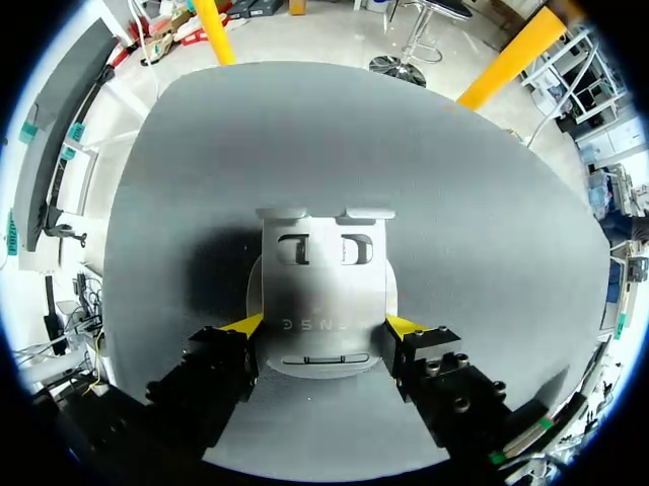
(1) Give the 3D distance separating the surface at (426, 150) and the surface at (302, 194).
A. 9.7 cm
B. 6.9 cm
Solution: A. 9.7 cm
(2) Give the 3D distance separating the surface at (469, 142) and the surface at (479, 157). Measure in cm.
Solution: 1.6 cm
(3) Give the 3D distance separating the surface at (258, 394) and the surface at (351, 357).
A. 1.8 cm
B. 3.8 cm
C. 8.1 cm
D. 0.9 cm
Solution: C. 8.1 cm
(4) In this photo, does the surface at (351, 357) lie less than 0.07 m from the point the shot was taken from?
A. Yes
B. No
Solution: B. No
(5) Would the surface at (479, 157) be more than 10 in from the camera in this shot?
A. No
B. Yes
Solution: A. No
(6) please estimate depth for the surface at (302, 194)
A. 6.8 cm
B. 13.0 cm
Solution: B. 13.0 cm
